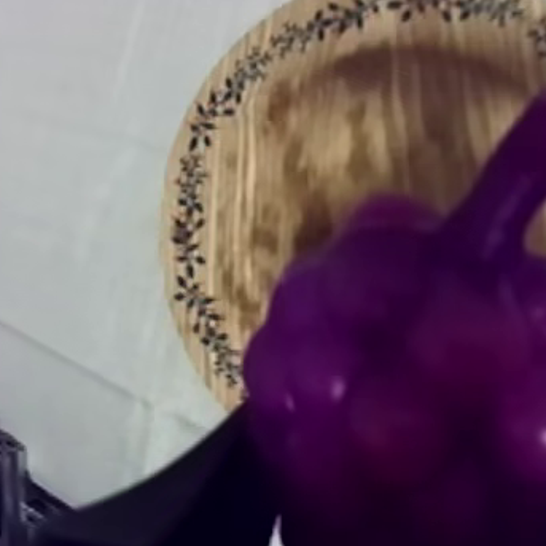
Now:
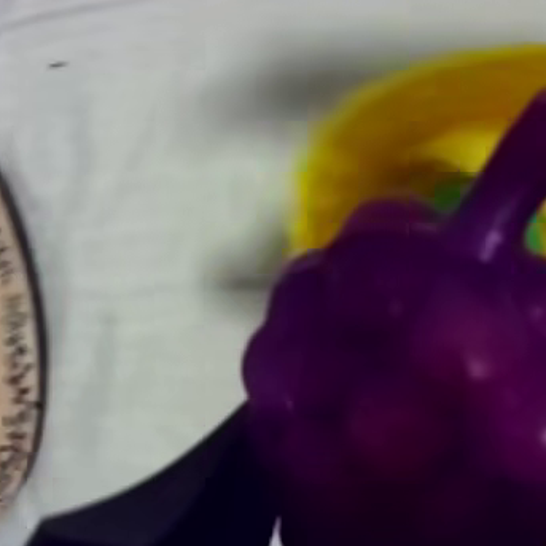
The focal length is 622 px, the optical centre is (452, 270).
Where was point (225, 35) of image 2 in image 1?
out of view
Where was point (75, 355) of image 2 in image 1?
out of view
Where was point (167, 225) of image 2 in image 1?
out of view
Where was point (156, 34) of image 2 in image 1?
out of view
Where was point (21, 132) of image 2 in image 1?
out of view
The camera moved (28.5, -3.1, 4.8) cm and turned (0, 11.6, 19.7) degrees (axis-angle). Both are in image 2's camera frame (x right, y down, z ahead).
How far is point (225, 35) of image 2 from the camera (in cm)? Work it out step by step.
Same point in image 1: out of view, so can't triangulate
Depth by eye ≈ 29.7 cm
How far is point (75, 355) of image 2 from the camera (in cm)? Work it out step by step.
Same point in image 1: out of view, so can't triangulate
Depth by eye ≈ 30.5 cm
